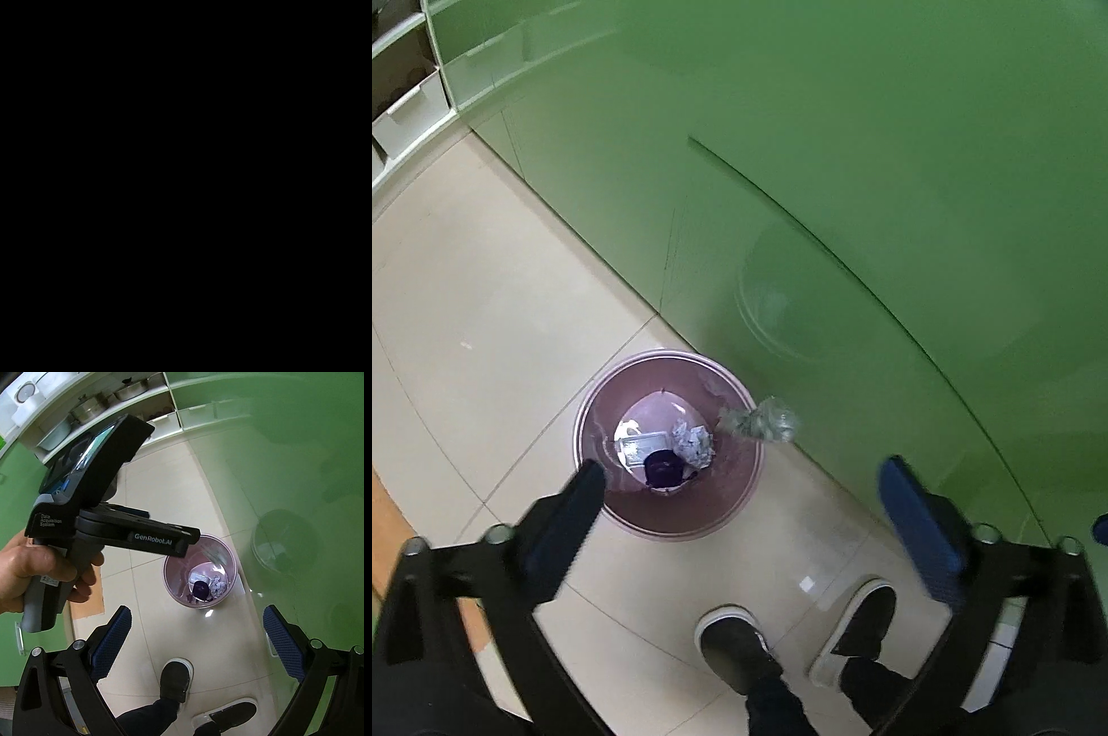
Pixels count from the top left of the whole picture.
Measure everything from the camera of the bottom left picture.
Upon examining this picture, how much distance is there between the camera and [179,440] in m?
0.970

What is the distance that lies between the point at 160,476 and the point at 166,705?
3.492 ft

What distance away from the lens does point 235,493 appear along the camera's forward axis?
333mm

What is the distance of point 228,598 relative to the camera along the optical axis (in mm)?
600

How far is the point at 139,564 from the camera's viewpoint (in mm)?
752

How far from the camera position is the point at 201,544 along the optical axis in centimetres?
53.2

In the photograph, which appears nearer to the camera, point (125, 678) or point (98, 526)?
point (98, 526)

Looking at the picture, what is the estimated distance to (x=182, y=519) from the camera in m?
0.768

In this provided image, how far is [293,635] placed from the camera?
6.7 centimetres

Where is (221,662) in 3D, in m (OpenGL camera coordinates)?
(0.136, -0.398, -0.530)

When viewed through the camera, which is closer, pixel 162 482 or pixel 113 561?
pixel 113 561

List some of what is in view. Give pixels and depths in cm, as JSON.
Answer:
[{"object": "bin", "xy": [168, 579], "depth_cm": 49.7}, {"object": "bag", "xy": [216, 551], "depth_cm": 54.7}]

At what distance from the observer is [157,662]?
1.945ft

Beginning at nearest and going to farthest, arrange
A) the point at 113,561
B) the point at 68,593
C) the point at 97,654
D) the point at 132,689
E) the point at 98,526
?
the point at 97,654, the point at 98,526, the point at 68,593, the point at 132,689, the point at 113,561

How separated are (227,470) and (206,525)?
0.408 metres

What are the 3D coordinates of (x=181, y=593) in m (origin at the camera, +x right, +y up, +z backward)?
(-0.003, -0.128, -0.547)

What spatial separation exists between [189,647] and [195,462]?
919mm

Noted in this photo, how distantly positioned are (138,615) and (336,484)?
0.736 m
